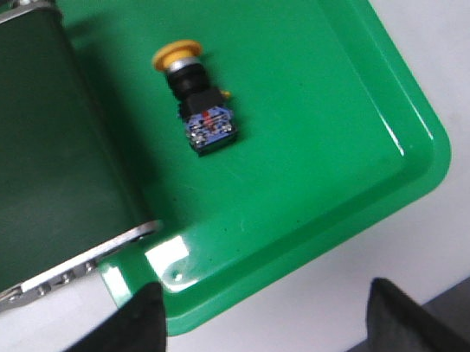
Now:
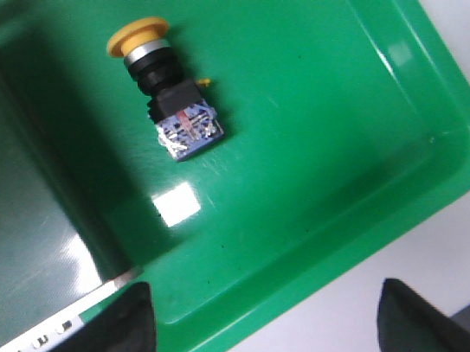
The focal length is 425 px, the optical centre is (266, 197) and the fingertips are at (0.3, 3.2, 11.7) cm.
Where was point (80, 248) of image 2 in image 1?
[114, 199]
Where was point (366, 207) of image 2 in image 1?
[348, 203]
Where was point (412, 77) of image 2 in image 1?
[390, 107]
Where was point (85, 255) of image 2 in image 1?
[117, 205]
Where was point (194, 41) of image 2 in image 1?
[221, 65]
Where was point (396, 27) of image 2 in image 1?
[381, 70]
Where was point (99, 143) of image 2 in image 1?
[135, 135]
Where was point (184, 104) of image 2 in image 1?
[208, 106]
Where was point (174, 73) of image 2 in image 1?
[203, 83]
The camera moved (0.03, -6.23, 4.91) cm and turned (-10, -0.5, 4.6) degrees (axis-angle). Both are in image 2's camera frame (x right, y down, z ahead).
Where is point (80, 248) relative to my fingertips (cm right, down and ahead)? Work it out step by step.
Match in image 1: (114, 199)
Lens distortion: small
With the camera's turn undone = (114, 199) rotated by (10, 0.5, -4.6) degrees = (114, 137)
Parallax in y = 137 - 248 = -111 px
Pixels from centre = 137 - 197 = -60 px
Depth = (focal length * move down - pixels from centre * move ahead) / parallax = (425 * (-6.23) - (-60) * 4.91) / (-111) = (-2647.75 - (-294.6)) / (-111) = -2353.15 / (-111) = 21.2 cm
Right of the camera = (x - centre x) * depth / focal length = (80 - 266) * 21.2 / 425 = -9.3 cm
Down from the camera = (y - centre y) * depth / focal length = (248 - 197) * 21.2 / 425 = 2.5 cm
From the fingertips = (right, down, depth) - fingertips = (-9.3, 2.5, 21.2) - (0.3, 3.2, 11.7) = (-9.6, -0.7, 9.5) cm
Between the fingers? no
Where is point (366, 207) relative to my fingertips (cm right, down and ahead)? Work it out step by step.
Match in image 1: (348, 203)
Lens distortion: small
With the camera's turn undone = (348, 203) rotated by (10, 0.5, -4.6) degrees = (350, 121)
Parallax in y = 121 - 207 = -86 px
Pixels from centre = 121 - 197 = -76 px
Depth = (focal length * move down - pixels from centre * move ahead) / parallax = (425 * (-6.23) - (-76) * 4.91) / (-86) = (-2647.75 - (-373.16)) / (-86) = -2274.59 / (-86) = 26.4 cm
Right of the camera = (x - centre x) * depth / focal length = (366 - 266) * 26.4 / 425 = 6.2 cm
Down from the camera = (y - centre y) * depth / focal length = (207 - 197) * 26.4 / 425 = 0.6 cm
From the fingertips = (right, down, depth) - fingertips = (6.2, 0.6, 26.4) - (0.3, 3.2, 11.7) = (5.9, -2.6, 14.7) cm
Between the fingers? no
